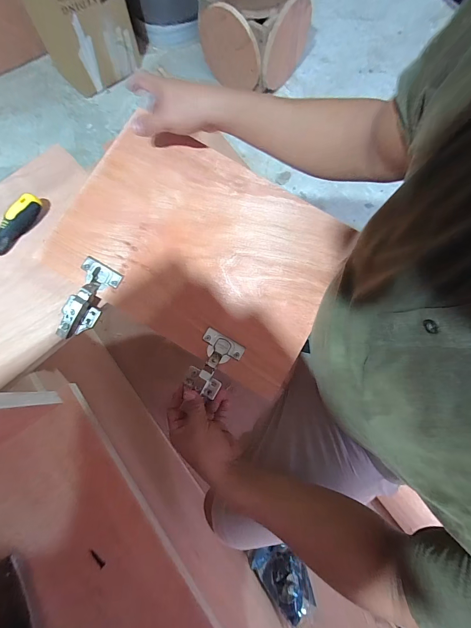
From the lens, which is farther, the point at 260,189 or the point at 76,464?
the point at 260,189

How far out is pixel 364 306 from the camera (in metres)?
0.31

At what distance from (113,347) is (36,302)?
437 millimetres

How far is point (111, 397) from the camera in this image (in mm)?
681

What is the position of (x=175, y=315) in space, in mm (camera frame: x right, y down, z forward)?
(-87, 2, 432)

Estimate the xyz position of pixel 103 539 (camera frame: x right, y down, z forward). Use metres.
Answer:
(-0.169, 0.288, 0.384)

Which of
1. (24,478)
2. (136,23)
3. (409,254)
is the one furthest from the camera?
(136,23)

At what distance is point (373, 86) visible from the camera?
1254 millimetres

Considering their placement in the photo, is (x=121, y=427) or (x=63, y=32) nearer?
(x=121, y=427)

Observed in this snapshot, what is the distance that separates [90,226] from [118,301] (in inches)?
4.90

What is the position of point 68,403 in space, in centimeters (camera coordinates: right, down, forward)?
(-23.6, 12.7, 42.4)

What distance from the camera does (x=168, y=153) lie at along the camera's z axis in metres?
0.47

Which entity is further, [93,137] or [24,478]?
[93,137]

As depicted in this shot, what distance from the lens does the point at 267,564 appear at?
70.8cm

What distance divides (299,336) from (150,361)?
0.60 metres

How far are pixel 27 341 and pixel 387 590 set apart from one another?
546 mm

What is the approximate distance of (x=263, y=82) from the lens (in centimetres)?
118.2

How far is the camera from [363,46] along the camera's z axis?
130.4 cm

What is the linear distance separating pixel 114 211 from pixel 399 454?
1.547ft

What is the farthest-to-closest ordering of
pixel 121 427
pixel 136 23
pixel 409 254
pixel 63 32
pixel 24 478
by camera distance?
pixel 136 23
pixel 63 32
pixel 121 427
pixel 24 478
pixel 409 254

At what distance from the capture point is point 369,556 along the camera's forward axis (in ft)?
1.07

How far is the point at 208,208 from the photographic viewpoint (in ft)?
1.50

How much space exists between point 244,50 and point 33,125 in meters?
0.85
